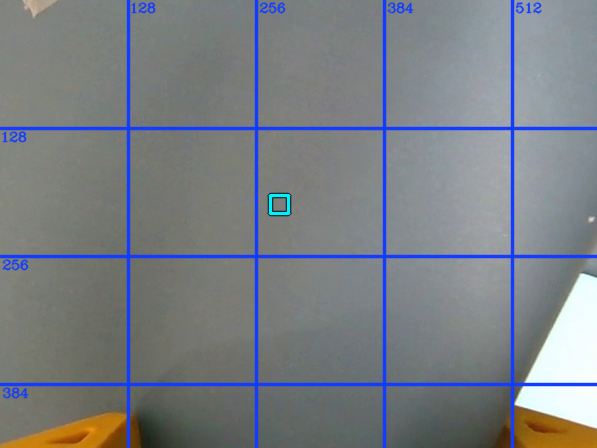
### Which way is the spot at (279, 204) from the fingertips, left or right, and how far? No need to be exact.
Left by 4 millimeters

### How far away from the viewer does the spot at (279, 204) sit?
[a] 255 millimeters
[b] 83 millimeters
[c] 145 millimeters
[b] 83 millimeters

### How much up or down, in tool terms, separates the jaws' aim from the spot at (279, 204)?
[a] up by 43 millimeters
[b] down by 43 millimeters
[a] up by 43 millimeters

